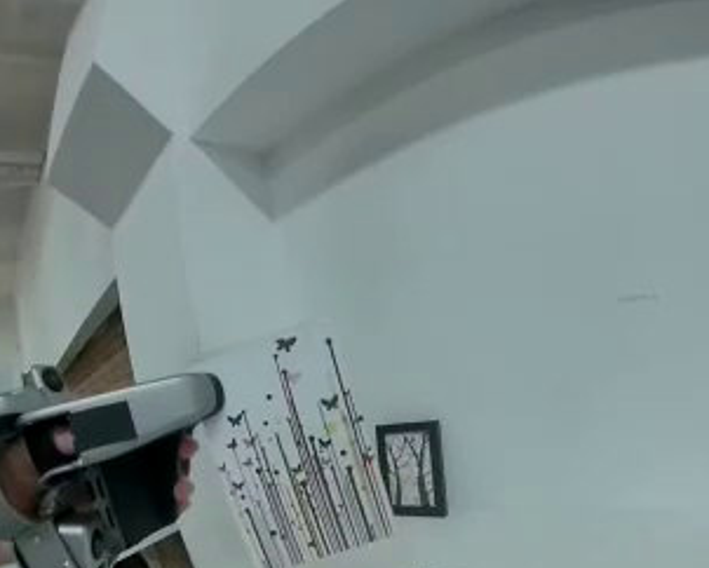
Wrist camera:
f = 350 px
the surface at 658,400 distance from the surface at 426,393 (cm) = 33
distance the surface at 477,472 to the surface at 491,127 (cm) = 50
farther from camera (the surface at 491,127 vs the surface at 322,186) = surface at 322,186
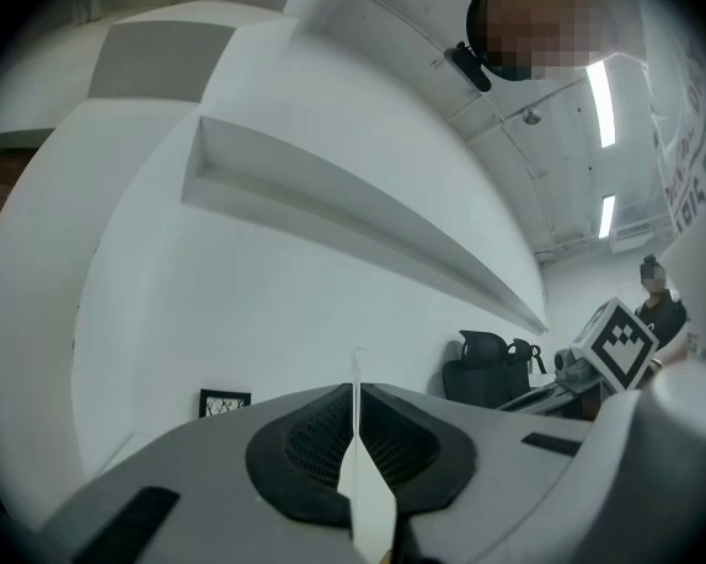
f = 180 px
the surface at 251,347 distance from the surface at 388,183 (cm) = 58
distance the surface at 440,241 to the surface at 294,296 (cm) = 59
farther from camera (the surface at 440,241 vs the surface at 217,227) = surface at 440,241
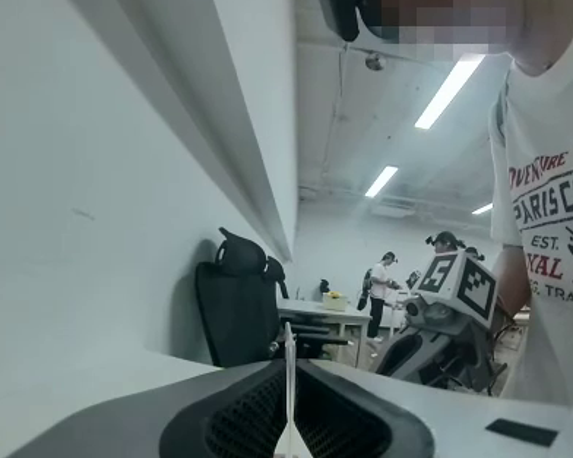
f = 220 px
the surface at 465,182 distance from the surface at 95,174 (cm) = 482
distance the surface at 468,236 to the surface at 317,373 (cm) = 552
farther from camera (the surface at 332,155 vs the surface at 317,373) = surface at 332,155
